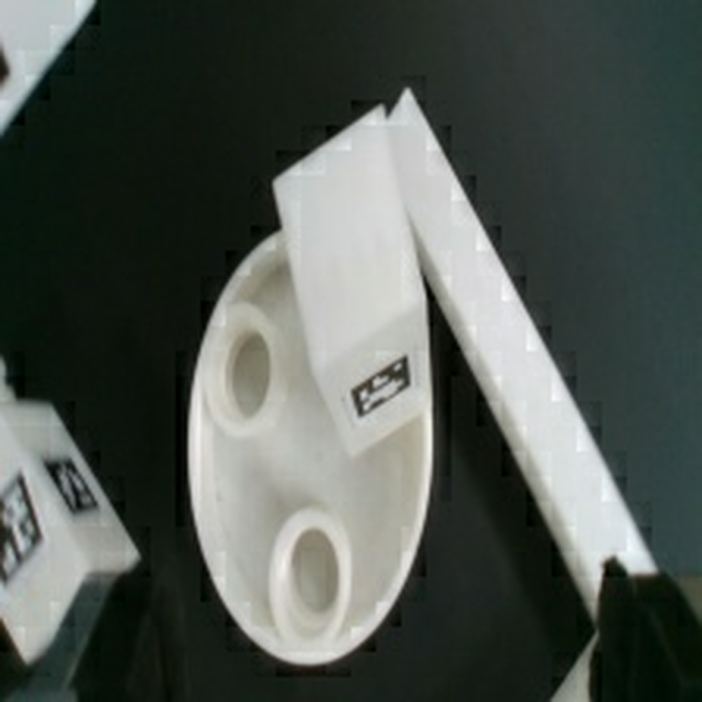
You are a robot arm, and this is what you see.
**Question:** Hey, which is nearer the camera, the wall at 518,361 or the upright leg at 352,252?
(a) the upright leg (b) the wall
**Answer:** a

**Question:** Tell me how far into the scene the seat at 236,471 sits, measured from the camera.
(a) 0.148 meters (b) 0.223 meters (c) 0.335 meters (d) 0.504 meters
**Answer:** b

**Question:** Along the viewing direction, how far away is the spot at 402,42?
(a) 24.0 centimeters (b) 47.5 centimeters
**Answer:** a

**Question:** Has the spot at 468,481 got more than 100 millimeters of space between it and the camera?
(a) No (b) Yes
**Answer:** b

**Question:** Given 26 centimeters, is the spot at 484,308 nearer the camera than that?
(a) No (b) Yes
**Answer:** b

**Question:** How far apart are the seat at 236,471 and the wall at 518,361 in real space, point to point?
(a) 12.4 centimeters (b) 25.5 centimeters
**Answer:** a

